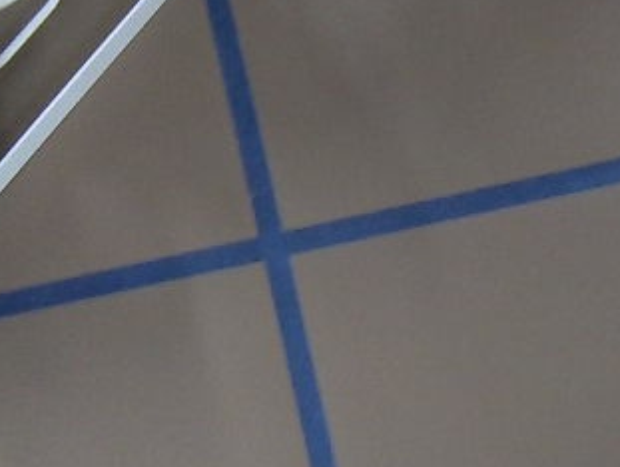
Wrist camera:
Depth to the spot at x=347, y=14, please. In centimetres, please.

Somewhere near 36.9 cm.

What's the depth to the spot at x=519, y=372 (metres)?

Roughly 0.347 m.

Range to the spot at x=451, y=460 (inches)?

13.7 in, roughly.

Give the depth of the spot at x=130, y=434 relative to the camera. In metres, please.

About 0.365 m.

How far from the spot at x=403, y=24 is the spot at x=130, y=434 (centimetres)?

Close to 19.1 cm.

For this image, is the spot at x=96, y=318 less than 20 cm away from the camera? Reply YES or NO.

NO

